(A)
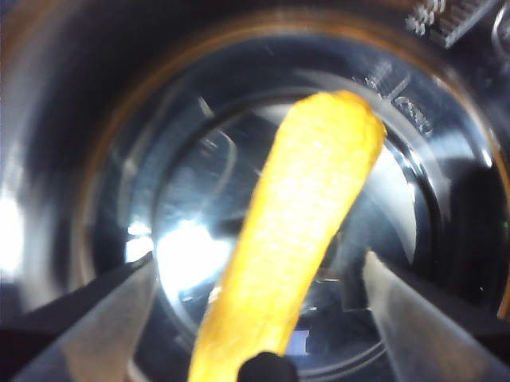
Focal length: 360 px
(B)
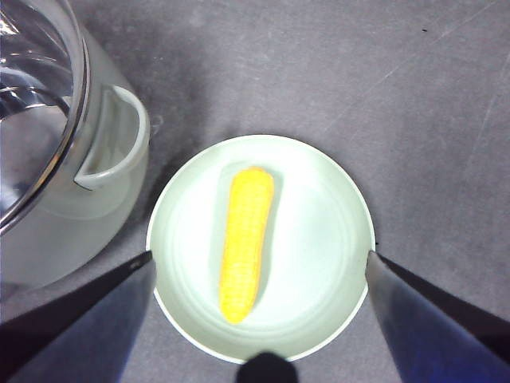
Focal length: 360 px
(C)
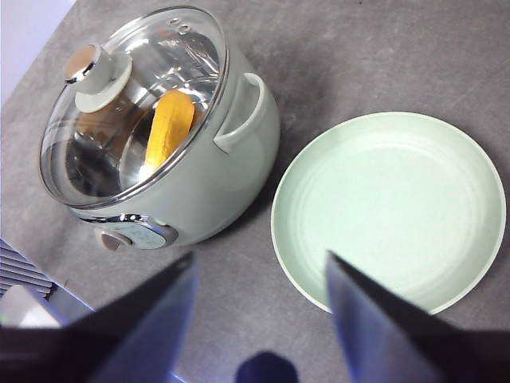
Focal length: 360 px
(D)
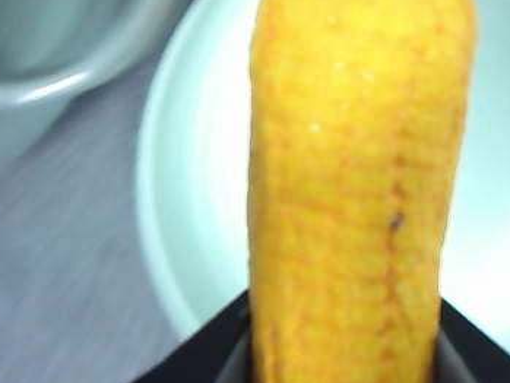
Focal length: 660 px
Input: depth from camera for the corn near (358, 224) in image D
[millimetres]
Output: 92 mm
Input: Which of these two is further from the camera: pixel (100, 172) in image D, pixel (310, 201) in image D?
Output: pixel (100, 172) in image D
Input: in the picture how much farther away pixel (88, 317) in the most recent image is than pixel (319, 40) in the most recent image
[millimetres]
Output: 169 mm
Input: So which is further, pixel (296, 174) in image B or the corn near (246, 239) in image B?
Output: pixel (296, 174) in image B
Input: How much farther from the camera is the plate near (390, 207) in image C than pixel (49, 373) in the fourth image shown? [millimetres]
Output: 71 mm
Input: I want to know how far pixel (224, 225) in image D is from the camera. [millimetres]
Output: 240 mm
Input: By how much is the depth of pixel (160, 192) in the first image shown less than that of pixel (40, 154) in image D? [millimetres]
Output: 78 mm
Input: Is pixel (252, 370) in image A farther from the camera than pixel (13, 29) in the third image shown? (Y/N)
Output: N
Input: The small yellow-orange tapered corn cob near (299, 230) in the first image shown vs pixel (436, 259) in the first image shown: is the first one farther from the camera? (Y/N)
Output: N
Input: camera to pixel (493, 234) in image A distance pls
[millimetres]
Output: 150 mm
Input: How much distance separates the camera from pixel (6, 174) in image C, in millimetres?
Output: 717 mm
